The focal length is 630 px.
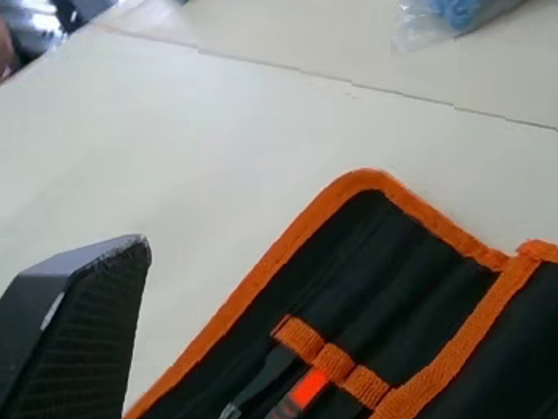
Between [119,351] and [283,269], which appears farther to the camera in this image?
[283,269]

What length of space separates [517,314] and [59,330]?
0.17 m

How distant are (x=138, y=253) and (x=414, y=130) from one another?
25.7 cm

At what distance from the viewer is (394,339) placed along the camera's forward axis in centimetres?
23.6

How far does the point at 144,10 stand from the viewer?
772 millimetres

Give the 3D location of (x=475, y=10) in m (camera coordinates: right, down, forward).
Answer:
(0.111, -0.112, 0.354)

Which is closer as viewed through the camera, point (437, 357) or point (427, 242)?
point (437, 357)

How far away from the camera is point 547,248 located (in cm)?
21.9

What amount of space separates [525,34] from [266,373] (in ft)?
0.78

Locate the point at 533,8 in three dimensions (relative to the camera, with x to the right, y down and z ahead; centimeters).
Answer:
(14.7, -11.6, 36.2)

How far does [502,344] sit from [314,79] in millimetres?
265

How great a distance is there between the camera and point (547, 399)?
188 mm

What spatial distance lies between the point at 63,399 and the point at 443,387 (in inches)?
6.21

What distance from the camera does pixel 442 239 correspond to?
9.98 inches

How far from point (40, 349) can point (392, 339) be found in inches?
7.35

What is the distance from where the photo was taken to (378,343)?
0.24 meters

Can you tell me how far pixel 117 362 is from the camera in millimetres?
87

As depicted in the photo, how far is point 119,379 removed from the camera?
0.287ft

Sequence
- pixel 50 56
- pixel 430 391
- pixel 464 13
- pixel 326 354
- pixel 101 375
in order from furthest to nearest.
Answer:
1. pixel 50 56
2. pixel 464 13
3. pixel 326 354
4. pixel 430 391
5. pixel 101 375

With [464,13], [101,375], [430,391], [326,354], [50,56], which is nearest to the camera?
[101,375]

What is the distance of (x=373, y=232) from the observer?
0.882 ft

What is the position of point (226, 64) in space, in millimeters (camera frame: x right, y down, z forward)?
(-42, -116, 515)

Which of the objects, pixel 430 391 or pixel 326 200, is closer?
pixel 430 391
